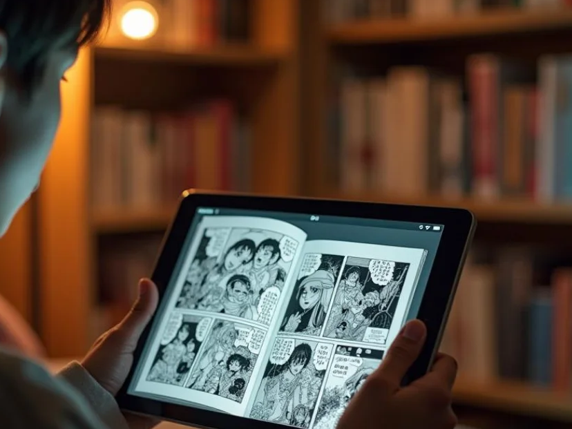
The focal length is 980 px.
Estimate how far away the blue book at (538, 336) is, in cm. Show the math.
Edges: (540, 286), (539, 384)
Physical size ≈ 21.3 cm
Size in pixels = √((540 − 539)² + (384 − 286)²) = 98 px
Depth = focal length × physical size / size in pixels = 980 × 21.3 / 98 = 213.0 cm
